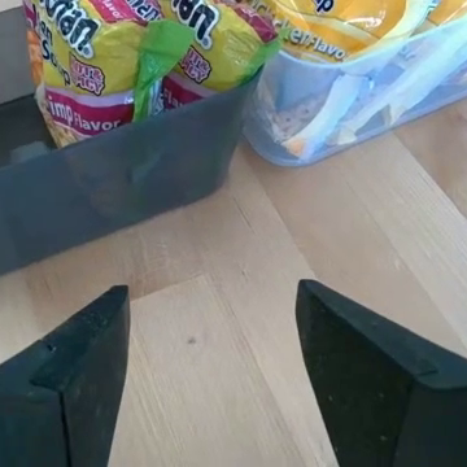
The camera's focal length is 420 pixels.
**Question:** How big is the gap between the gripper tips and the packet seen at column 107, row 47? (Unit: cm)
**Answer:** about 10.5 centimeters

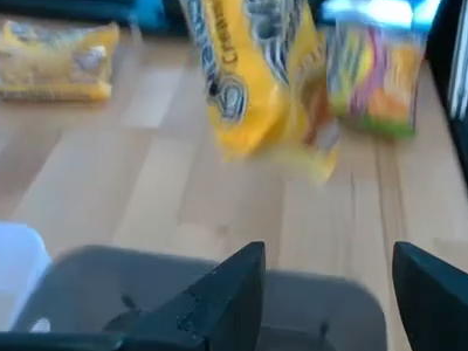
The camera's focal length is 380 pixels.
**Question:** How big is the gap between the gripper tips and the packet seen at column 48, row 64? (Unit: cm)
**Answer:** about 42.6 centimeters

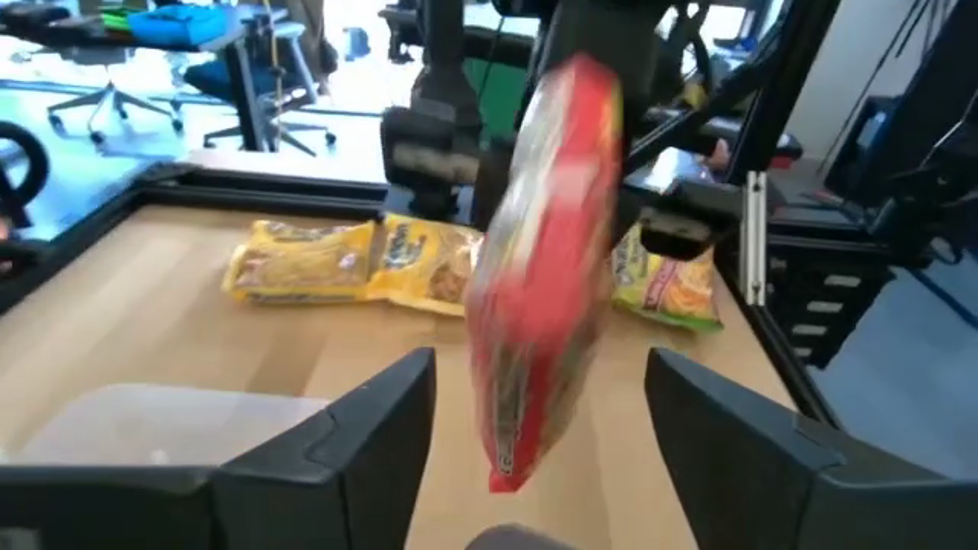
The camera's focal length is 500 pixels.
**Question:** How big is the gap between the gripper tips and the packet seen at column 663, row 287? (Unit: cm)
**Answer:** about 40.7 centimeters

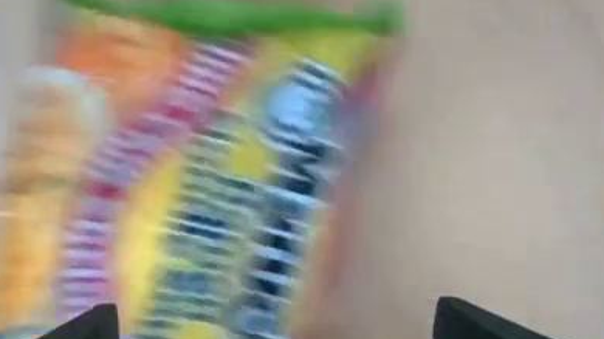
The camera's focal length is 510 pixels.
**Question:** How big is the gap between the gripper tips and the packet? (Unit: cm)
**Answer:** about 6.6 centimeters

